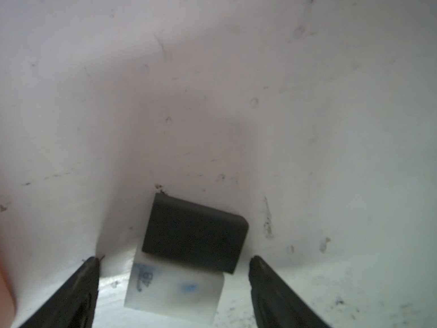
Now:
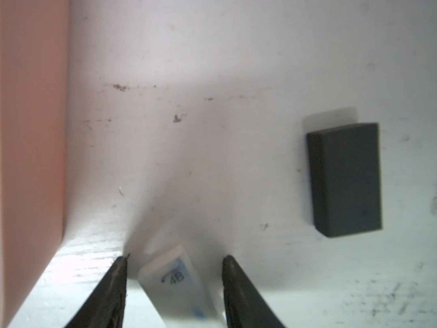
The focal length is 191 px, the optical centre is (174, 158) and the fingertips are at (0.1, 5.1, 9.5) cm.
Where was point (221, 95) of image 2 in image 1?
[38, 179]
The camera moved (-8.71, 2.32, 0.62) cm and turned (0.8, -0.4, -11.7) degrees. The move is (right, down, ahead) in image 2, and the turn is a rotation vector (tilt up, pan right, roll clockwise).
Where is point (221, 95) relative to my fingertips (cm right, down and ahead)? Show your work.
Match in image 1: (38, 179)
Lens distortion: small
Corrected for the turn = (38, 179) rotated by (-0.8, 0.4, 11.7) degrees = (38, 154)
Parallax in x = 38 - 221 = -183 px
Pixels from centre = 38 - 174 = -136 px
Depth = (focal length * move right - pixels from centre * move ahead) / parallax = (191 * (-8.71) - (-136) * 0.62) / (-183) = (-1663.61 - (-84.32)) / (-183) = -1579.29 / (-183) = 8.6 cm
Right of the camera ~ 2.1 cm
Down from the camera ~ -2.6 cm
Offset = (right, down, depth) - fingertips = (2.1, -2.6, 8.6) - (0.1, 5.1, 9.5) = (2.0, -7.7, -0.9) cm
Would the fingertips close on that exact spot? no
